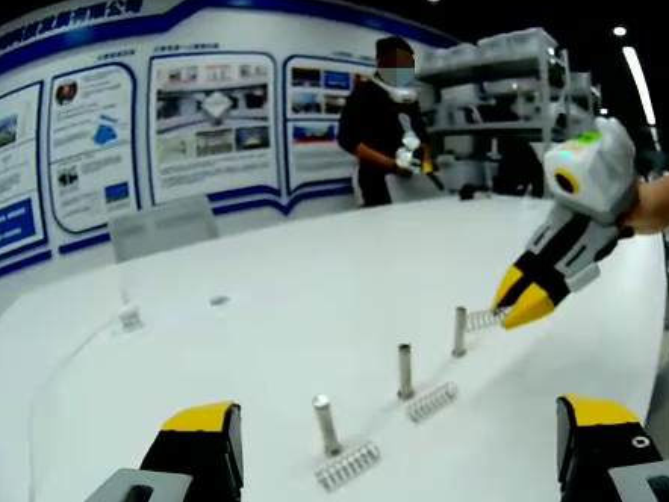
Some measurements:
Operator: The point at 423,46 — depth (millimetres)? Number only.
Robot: 2758
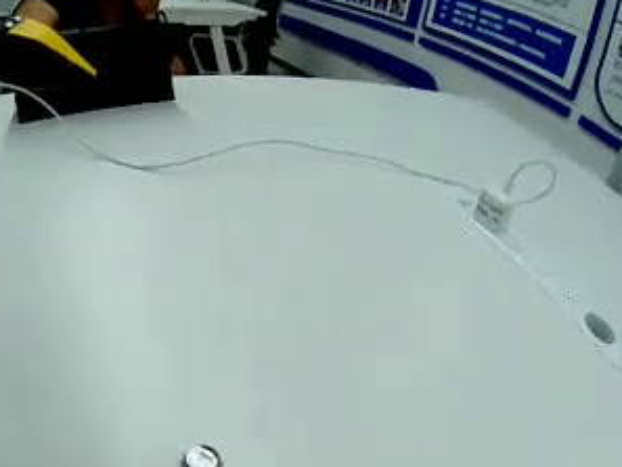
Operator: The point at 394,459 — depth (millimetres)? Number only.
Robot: 210
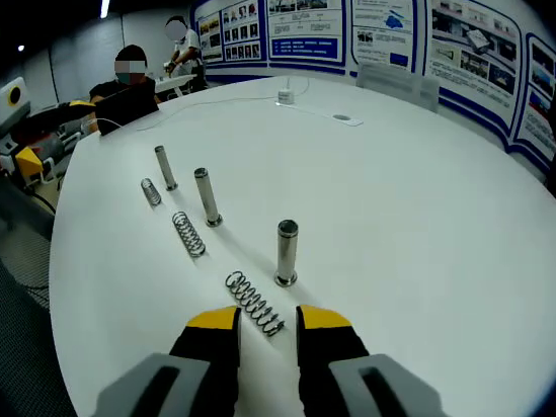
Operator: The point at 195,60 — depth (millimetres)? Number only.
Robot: 2055
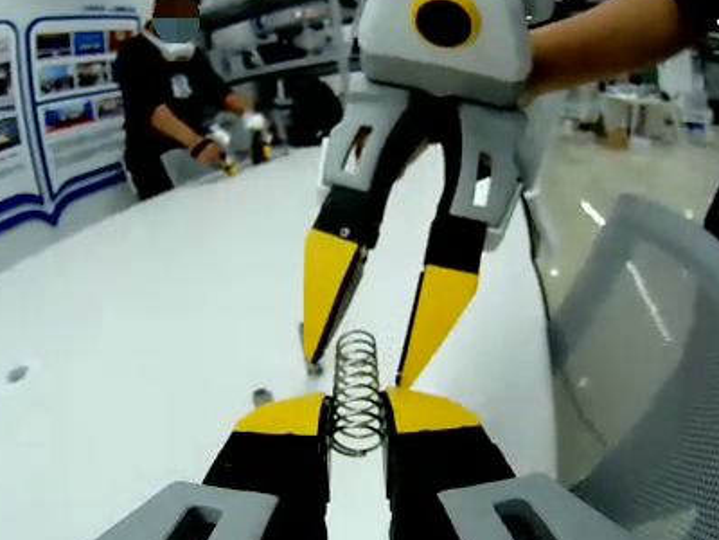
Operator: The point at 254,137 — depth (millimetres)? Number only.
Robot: 1466
